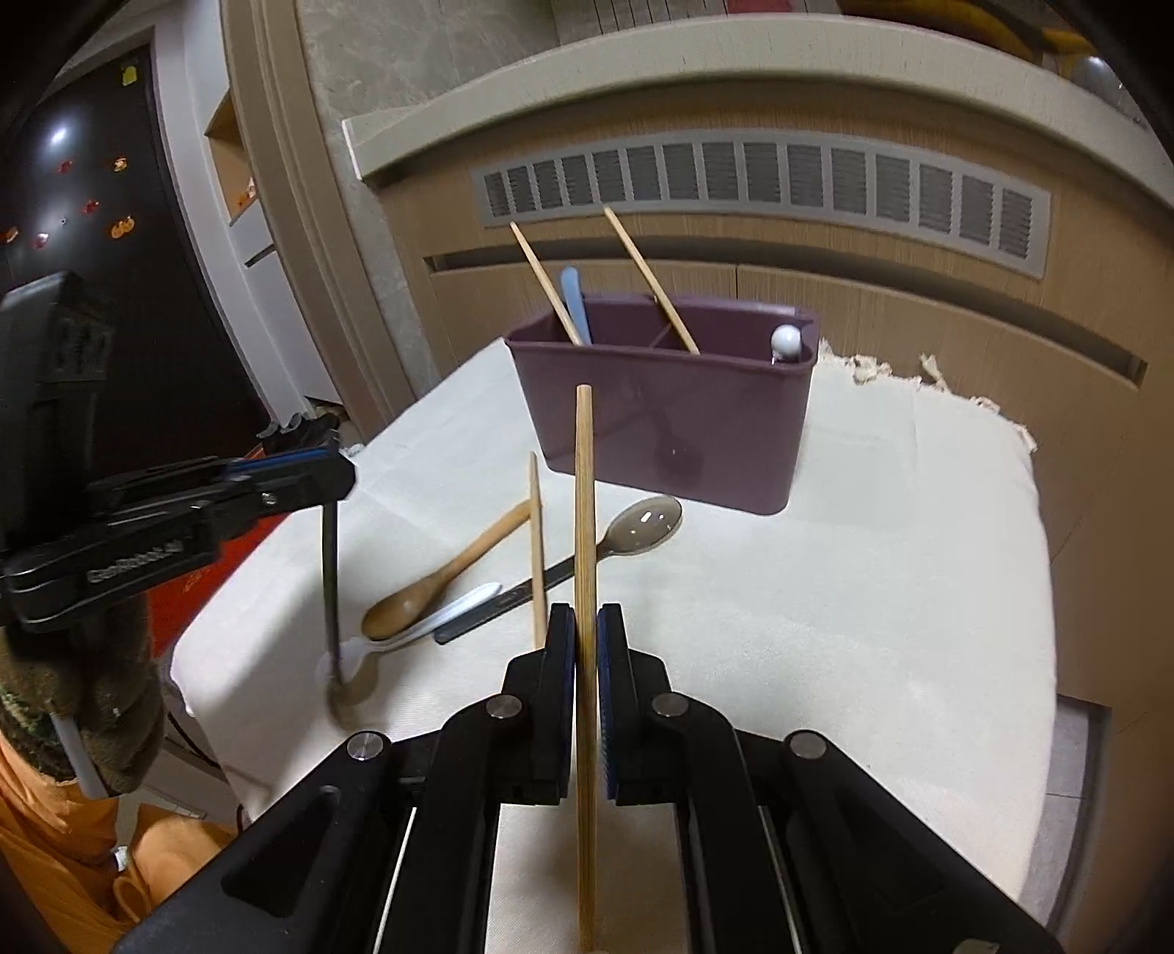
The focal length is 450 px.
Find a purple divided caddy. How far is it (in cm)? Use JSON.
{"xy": [676, 425], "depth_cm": 25.2}
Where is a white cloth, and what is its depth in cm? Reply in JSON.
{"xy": [843, 587], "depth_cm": 21.8}
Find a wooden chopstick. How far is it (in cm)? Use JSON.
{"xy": [585, 514], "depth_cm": 13.6}
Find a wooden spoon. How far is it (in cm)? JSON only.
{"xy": [447, 579], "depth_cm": 27.3}
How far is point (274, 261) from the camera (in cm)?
109.7
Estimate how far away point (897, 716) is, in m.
0.159
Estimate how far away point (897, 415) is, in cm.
30.4
